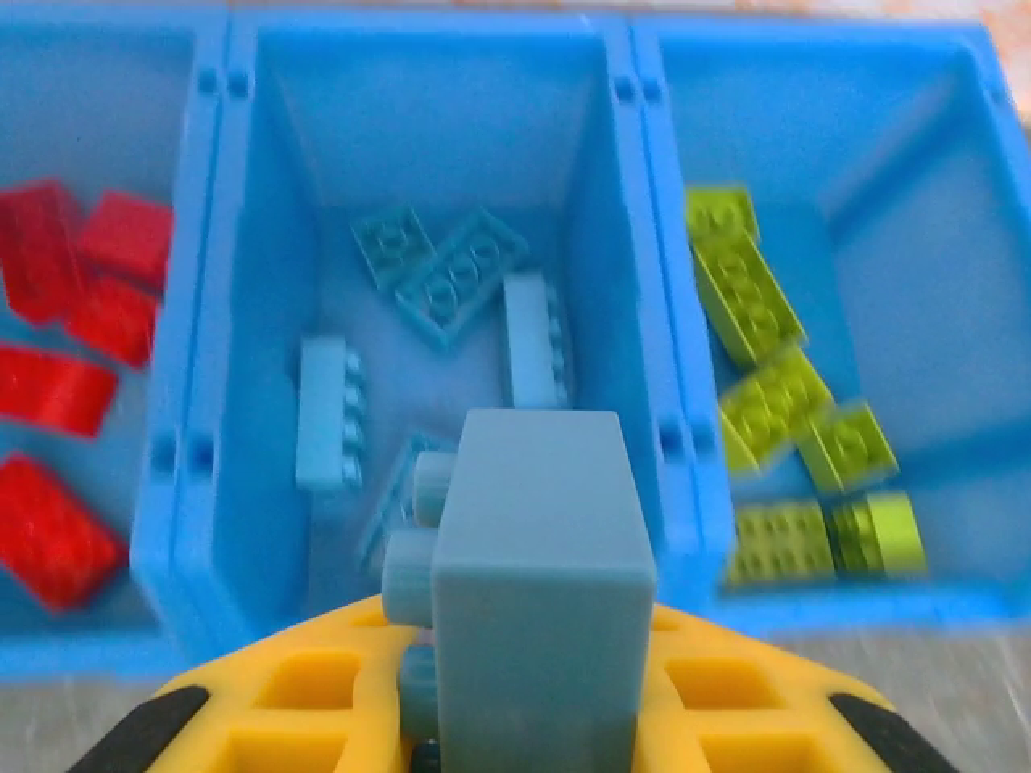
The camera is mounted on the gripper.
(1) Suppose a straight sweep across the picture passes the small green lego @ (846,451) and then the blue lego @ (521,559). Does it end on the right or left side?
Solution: left
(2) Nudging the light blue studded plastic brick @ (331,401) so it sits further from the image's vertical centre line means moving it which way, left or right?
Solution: left
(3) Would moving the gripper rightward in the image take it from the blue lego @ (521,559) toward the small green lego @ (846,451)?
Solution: yes
